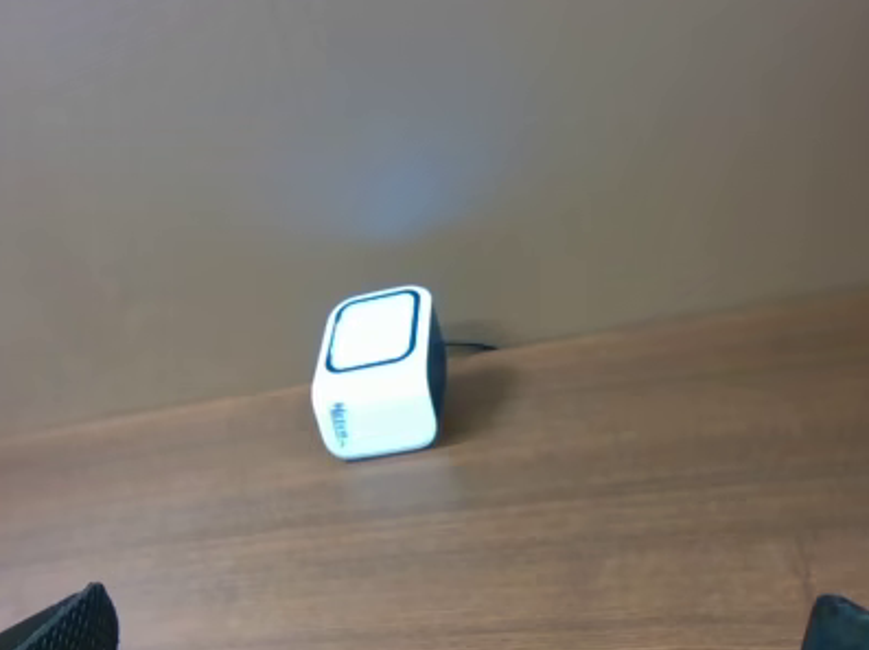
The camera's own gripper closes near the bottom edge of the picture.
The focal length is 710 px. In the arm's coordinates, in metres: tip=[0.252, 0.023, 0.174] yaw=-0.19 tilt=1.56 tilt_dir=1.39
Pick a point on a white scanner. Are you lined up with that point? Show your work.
White scanner: at (377, 375)
Where the gripper would land if lowered straight down: below the image
Offset right in the image ~ -0.099 m
Offset up in the image ~ 0.385 m
Image right, in the arm's axes = (cos(yaw), sin(yaw)) = (cos(-0.19), sin(-0.19)) = (0.982, -0.189)
Image up, in the arm's axes = (-sin(yaw), cos(yaw)) = (0.189, 0.982)
Move = offset right * image right + offset up * image up = -0.099 * (0.982, -0.189) + 0.385 * (0.189, 0.982) = (-0.024, 0.397) m
Goal = tip + move = (0.252, 0.023) + (-0.024, 0.397) = (0.228, 0.420) m
Length of the move = sqrt((-0.024)**2 + 0.397**2) = 0.398 m
Lined up (within 0.02 m)? 0.398 >= 0.02, so no
